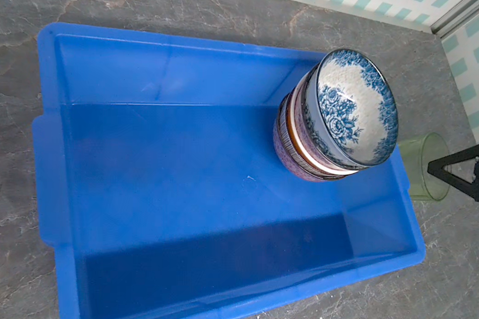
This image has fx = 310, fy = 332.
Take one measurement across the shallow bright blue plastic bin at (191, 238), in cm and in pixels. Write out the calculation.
Real size ≈ 24.2 cm
Edges: (174, 36), (249, 315)
Size in the image = √((249 − 174)² + (315 − 36)²) = 289 px
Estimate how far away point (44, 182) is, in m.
0.215
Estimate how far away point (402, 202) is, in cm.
35.6
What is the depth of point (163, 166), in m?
0.350
